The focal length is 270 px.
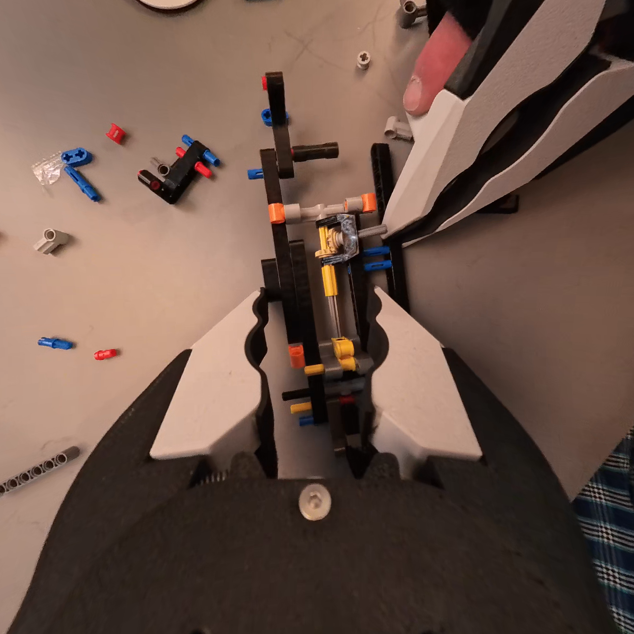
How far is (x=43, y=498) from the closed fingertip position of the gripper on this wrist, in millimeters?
209

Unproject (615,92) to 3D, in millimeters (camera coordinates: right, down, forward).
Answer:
(111, -84, 99)

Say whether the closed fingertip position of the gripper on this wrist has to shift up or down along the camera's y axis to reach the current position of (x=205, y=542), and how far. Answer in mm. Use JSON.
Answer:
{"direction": "down", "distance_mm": 53}

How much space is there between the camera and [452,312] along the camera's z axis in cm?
15.7

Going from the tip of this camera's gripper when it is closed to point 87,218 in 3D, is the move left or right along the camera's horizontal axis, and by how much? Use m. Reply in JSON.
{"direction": "left", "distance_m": 0.139}

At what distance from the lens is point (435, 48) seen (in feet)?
0.342

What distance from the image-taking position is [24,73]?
161 mm

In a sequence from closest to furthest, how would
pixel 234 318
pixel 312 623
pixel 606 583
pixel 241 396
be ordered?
pixel 312 623, pixel 241 396, pixel 234 318, pixel 606 583

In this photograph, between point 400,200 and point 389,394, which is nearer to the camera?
point 389,394

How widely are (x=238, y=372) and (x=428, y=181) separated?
11.1 cm

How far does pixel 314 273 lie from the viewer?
15.9 cm

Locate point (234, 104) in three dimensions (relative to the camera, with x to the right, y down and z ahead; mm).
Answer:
(-49, -127, 159)

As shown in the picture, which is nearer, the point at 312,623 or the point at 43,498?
the point at 312,623

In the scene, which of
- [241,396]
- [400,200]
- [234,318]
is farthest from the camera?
[400,200]

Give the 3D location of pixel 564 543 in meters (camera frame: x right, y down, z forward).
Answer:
(0.044, 0.040, 0.047)

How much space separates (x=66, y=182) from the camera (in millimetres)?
161

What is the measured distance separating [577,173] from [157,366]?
27.2 centimetres

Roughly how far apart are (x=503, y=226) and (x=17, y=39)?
12.26 inches

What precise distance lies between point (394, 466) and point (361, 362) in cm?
8.4

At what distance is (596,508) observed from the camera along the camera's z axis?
0.525 ft

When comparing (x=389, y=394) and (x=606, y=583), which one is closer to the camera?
(x=389, y=394)

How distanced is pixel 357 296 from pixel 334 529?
0.113 m

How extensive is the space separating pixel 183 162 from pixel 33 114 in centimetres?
10.1

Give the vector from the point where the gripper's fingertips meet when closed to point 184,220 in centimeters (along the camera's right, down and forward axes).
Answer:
(-8.0, -4.3, 0.8)

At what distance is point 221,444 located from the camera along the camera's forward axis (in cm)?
6.3

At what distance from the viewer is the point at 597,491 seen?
0.162 metres

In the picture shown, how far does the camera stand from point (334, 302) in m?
0.147
